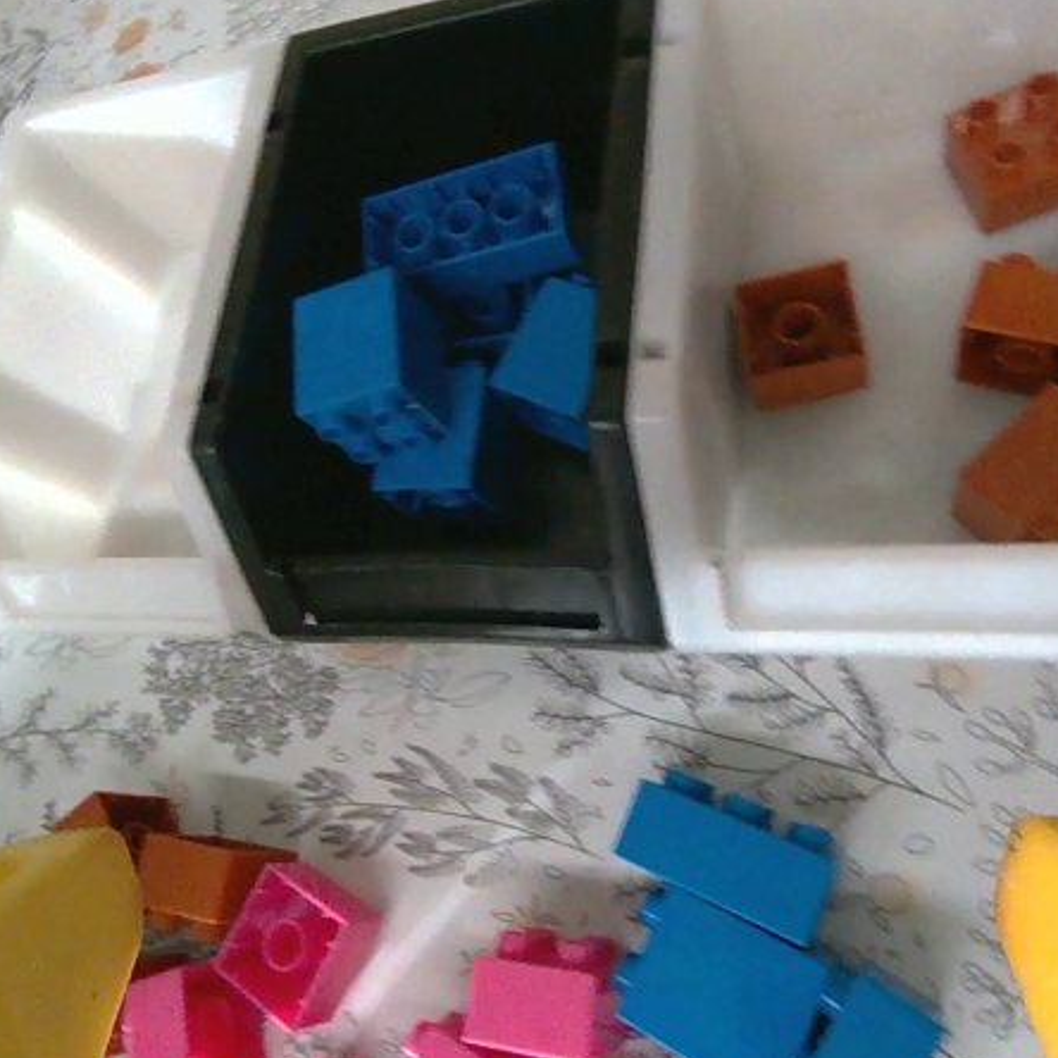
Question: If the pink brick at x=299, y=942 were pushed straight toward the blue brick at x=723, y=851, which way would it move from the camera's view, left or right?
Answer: right

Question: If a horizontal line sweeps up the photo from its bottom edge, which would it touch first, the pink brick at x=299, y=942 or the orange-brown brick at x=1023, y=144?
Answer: the pink brick

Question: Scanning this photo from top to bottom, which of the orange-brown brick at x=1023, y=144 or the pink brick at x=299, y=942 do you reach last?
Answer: the pink brick

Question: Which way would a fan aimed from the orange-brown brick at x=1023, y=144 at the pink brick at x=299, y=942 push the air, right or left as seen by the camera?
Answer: left

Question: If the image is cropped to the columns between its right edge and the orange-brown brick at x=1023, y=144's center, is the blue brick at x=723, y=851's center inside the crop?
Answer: no

